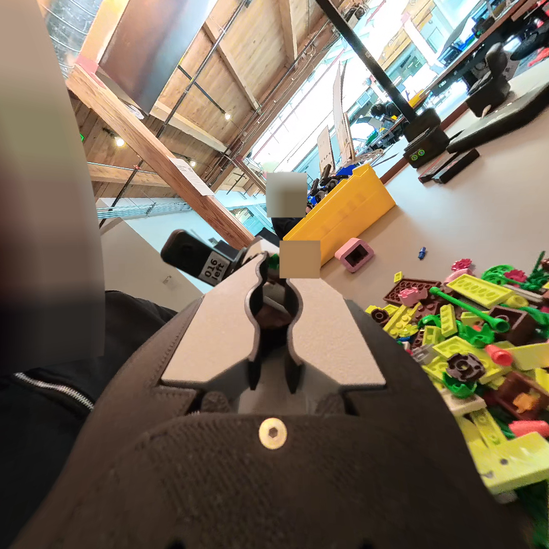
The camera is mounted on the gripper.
depth of the spot at pixel (x=494, y=13)	5.6 ft
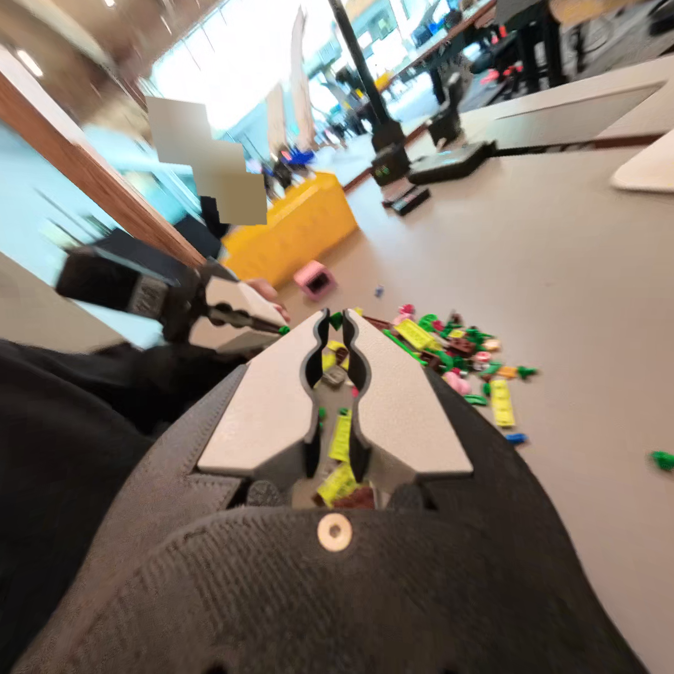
depth of the spot at pixel (x=17, y=321)	9.7 ft
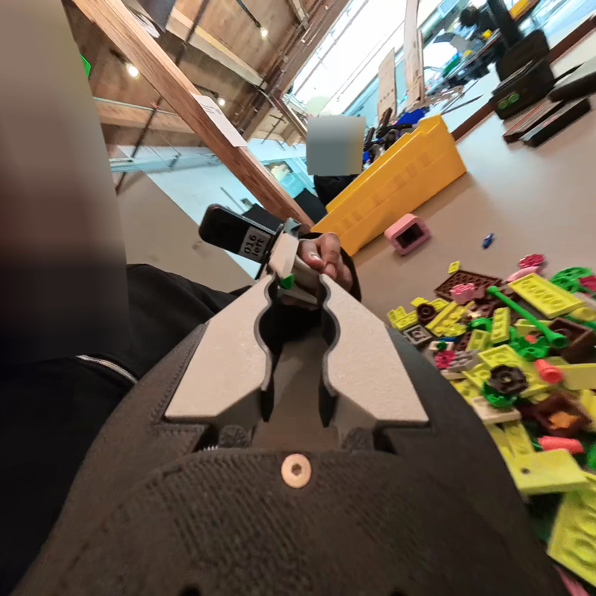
depth of the spot at pixel (x=368, y=20)	15.5 ft
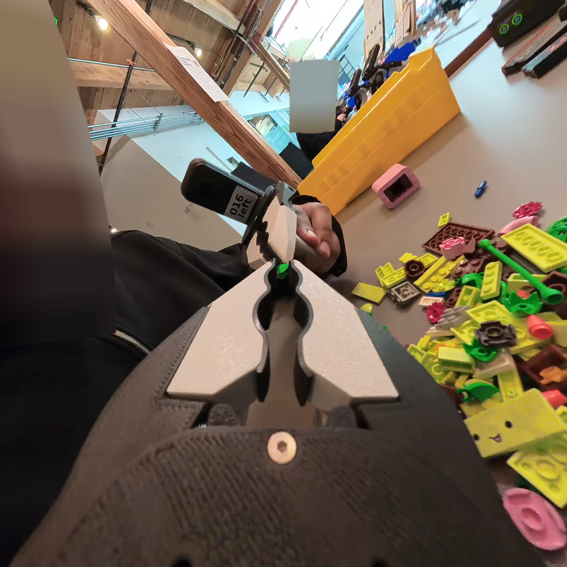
depth of the spot at pixel (x=222, y=274)	1.4 ft
